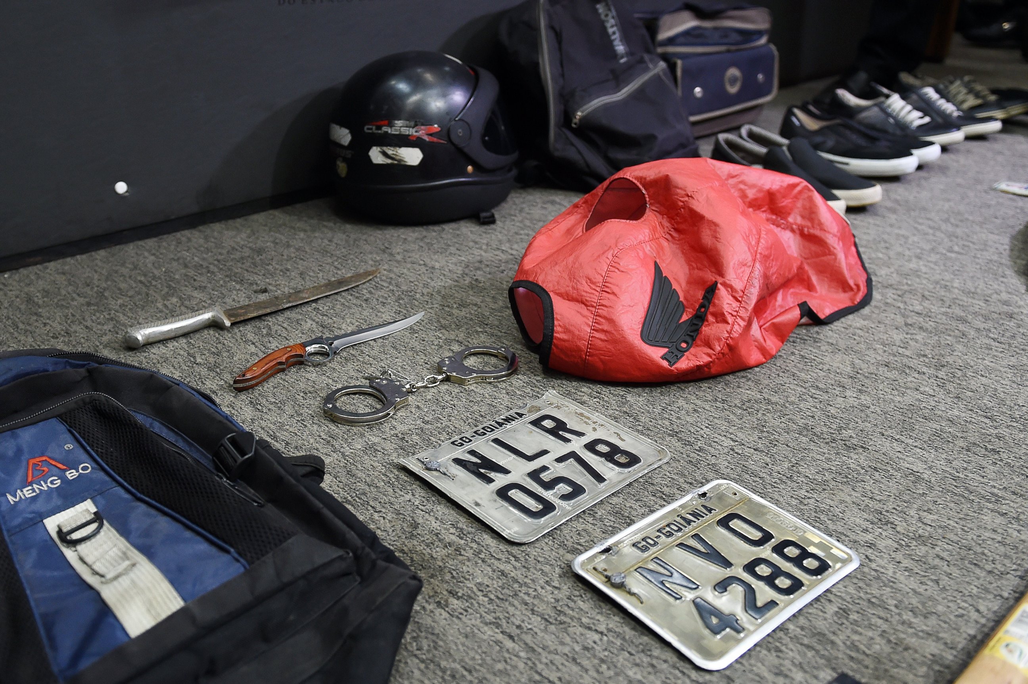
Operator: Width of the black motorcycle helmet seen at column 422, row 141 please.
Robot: 26 cm.
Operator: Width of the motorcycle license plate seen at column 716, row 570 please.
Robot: 17 cm.
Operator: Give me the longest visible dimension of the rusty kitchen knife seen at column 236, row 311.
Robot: 33 cm.
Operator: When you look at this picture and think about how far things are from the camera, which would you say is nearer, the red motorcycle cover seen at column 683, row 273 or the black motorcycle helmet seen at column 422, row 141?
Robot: The red motorcycle cover.
